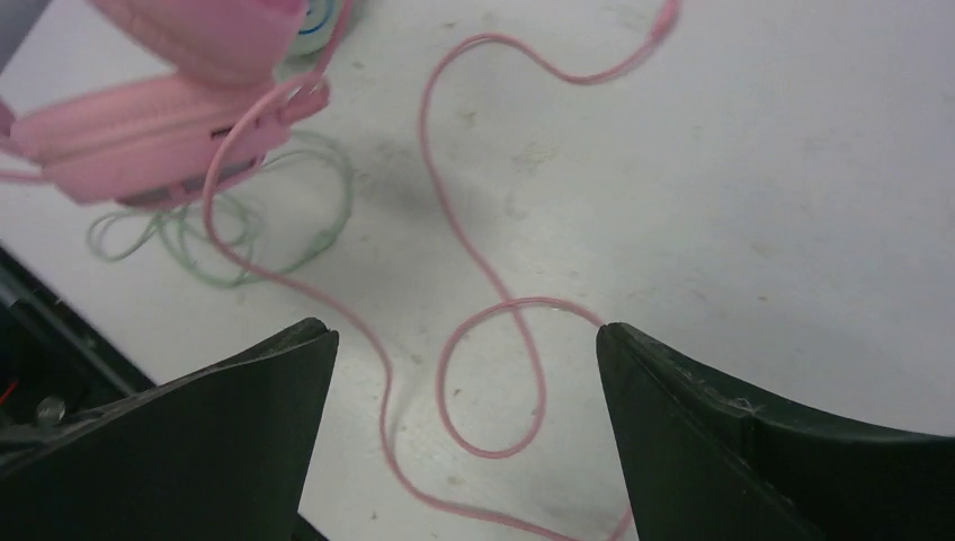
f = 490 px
Q: Turn this picture through a full turn: is the pink headset at (124, 143) then on the right or left of it?
A: left
Q: If I draw an arrow from the ear cup at (223, 38) to the gripper, does it point right or left?
A: right
